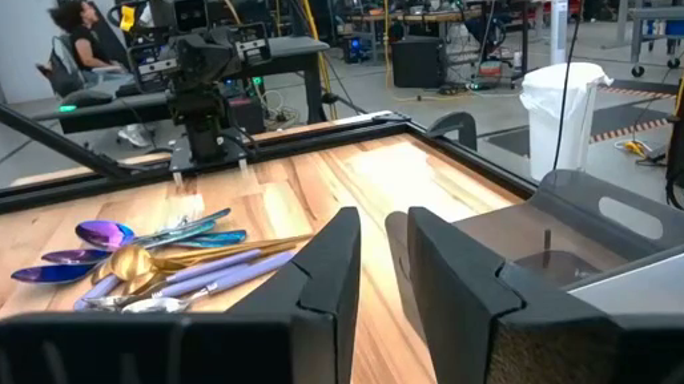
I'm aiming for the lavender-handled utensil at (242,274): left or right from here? left
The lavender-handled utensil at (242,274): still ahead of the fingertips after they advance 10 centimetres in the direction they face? yes
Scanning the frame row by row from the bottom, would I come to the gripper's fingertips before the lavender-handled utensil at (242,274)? no
